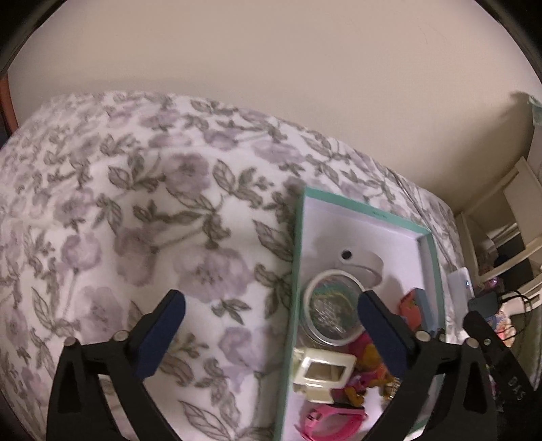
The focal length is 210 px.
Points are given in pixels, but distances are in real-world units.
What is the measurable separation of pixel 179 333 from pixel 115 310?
67mm

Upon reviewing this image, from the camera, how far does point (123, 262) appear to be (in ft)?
0.552

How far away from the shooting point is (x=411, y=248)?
27.0cm

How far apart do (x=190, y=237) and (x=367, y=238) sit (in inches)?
8.41

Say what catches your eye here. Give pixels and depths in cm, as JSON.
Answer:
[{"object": "round tin", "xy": [334, 313], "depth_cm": 16.9}]

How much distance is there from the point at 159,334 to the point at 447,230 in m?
0.519

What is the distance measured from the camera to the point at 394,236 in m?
0.270

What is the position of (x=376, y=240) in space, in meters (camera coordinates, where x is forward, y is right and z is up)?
(0.255, 0.143, -0.010)

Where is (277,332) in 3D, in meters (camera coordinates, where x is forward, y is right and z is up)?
(0.178, 0.007, -0.091)

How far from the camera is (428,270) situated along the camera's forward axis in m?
0.251

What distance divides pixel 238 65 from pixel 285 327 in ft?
1.306

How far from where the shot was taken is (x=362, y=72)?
0.799 ft

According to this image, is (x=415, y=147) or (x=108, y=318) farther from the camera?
(x=415, y=147)

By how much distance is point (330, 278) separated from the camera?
0.180 metres

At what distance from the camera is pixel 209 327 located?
0.166 meters

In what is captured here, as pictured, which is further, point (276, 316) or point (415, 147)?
point (415, 147)

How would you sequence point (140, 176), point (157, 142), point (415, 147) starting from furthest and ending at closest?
1. point (415, 147)
2. point (157, 142)
3. point (140, 176)

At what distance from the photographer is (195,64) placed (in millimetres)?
274
